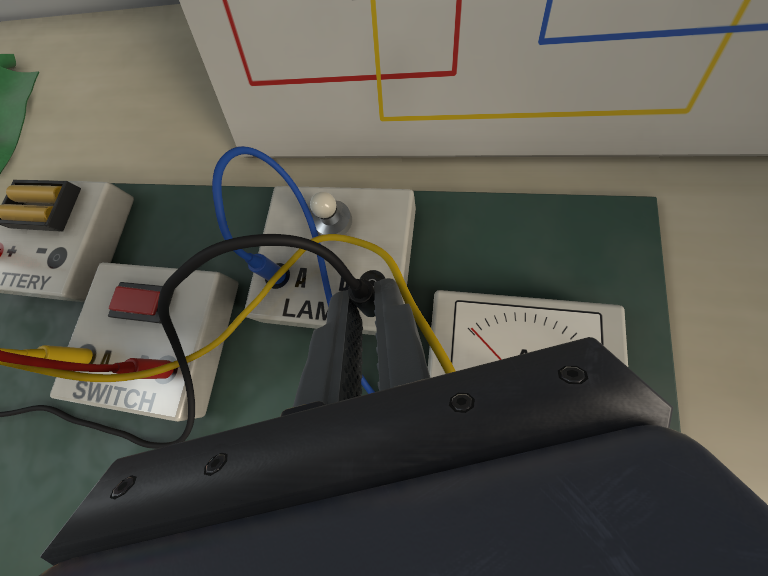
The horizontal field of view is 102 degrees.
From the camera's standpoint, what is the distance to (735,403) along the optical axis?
0.181 metres

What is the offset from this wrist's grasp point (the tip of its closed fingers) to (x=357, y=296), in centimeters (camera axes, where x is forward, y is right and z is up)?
(-1.7, -0.4, 0.3)

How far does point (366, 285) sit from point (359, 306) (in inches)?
0.48

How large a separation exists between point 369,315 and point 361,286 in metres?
0.031

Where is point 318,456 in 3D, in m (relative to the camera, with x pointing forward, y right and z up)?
(0.057, -0.012, -0.031)

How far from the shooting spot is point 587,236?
0.212m

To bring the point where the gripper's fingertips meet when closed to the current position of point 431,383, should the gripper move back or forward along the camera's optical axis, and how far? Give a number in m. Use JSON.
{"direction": "back", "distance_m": 0.091}

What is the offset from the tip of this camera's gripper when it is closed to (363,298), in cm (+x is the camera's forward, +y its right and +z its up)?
(-1.6, -0.1, 0.2)

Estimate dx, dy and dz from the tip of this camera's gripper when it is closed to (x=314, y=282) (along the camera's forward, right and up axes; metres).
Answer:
(0.050, -0.038, 0.011)

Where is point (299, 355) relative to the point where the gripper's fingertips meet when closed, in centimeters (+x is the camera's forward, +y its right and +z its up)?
(6.5, -5.2, -4.1)

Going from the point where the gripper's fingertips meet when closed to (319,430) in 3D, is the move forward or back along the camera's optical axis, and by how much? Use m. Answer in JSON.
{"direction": "back", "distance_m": 0.093}

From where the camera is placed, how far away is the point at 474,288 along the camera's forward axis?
0.704 feet

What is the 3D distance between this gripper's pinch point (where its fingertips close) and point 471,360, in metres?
0.070

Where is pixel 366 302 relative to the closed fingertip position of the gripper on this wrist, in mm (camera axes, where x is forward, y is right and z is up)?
(-15, 0, 1)

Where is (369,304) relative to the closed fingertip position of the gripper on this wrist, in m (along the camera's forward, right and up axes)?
(-0.011, 0.001, -0.001)

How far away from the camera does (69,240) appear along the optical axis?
0.249 metres

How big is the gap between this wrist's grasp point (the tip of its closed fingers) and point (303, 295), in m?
0.066

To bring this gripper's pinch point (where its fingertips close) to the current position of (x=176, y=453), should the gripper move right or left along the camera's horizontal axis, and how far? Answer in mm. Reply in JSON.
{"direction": "left", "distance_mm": 38}

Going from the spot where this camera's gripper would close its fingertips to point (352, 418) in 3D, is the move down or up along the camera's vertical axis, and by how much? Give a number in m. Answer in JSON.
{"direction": "down", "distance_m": 0.019}
